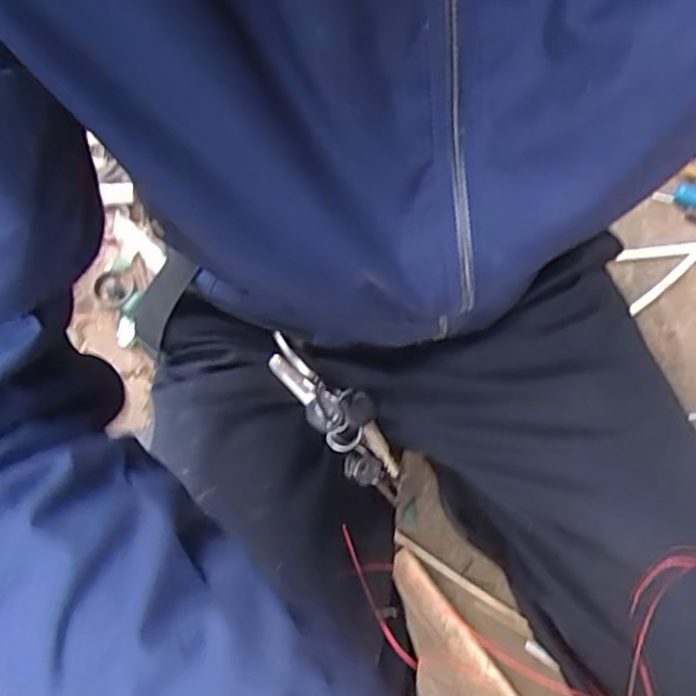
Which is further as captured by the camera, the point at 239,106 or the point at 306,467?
the point at 306,467

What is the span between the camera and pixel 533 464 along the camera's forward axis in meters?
0.468

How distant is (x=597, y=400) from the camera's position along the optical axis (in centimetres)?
49.6

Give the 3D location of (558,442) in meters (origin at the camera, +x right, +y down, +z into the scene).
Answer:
(0.152, 0.070, 0.472)

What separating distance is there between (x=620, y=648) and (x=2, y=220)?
439 millimetres

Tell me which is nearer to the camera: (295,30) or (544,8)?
(295,30)

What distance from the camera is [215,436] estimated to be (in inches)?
17.91

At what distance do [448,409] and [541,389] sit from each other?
0.243 feet

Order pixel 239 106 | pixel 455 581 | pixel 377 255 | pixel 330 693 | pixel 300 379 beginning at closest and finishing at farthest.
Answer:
1. pixel 330 693
2. pixel 239 106
3. pixel 377 255
4. pixel 300 379
5. pixel 455 581

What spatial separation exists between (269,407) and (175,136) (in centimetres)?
28.5

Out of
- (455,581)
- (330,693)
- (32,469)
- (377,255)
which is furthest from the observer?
(455,581)

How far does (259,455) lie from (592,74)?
0.320 m

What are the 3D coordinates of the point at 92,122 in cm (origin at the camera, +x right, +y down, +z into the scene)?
(-8.1, -7.1, 20.4)

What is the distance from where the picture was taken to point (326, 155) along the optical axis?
23.7 cm

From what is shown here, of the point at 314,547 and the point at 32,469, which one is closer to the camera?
the point at 32,469

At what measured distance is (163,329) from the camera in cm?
48.9

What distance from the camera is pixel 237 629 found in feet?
0.544

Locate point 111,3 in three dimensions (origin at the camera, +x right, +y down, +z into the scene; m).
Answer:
(-0.063, -0.091, 0.172)

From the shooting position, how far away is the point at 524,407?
0.480m

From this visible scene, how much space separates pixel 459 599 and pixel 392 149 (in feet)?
2.393

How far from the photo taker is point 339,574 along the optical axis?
0.428m

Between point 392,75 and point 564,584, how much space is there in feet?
1.252

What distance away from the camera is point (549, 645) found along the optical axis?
50.3 cm
